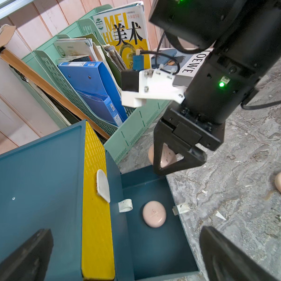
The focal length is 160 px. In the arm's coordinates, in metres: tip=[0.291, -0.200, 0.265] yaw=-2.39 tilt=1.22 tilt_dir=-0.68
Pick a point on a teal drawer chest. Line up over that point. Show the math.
Teal drawer chest: pixel (21, 194)
Going straight down, the gripper lands at: (173, 269)
Offset right in the picture ≈ -0.145 m
Offset up in the picture ≈ 0.057 m
Picture right, in the arm's axes = (cos(yaw), sin(yaw)) = (cos(-2.39), sin(-2.39)) = (-0.731, -0.683)
Picture up, in the arm's axes = (-sin(yaw), cos(yaw)) = (0.683, -0.731)
Move = offset right × picture right + offset up × picture up = -0.145 × (-0.731, -0.683) + 0.057 × (0.683, -0.731) = (0.145, 0.057) m
Target = tip + move = (0.291, -0.200) + (0.145, 0.057) = (0.436, -0.143) m
Length of the move = √(0.145² + 0.057²) = 0.156 m
Already lined up (within 0.02 m)? 0.156 ≥ 0.02, so no
